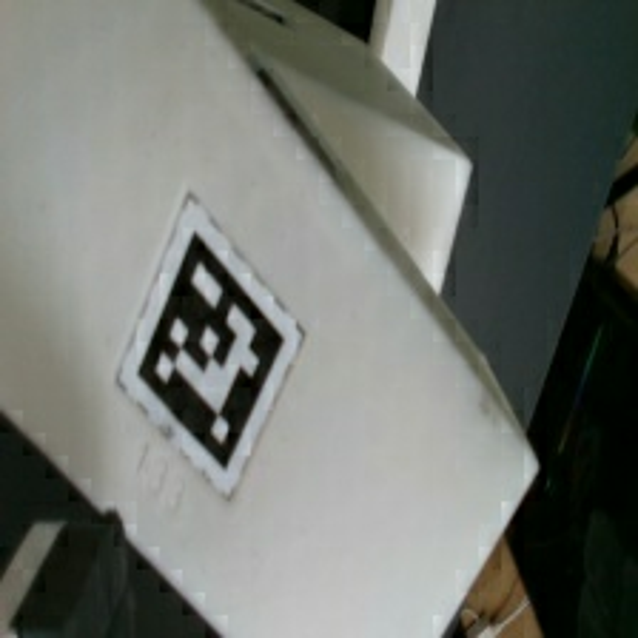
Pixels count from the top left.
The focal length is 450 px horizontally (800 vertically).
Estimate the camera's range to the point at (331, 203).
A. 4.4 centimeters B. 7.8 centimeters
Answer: B
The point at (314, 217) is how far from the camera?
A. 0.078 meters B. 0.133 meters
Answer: A
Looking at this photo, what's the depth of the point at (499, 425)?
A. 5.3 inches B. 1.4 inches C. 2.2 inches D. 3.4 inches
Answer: D
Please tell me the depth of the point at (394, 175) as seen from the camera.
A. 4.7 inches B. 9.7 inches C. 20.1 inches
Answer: A
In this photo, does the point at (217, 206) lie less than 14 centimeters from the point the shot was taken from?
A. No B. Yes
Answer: B
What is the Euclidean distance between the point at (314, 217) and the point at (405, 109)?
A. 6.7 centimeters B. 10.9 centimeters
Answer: A
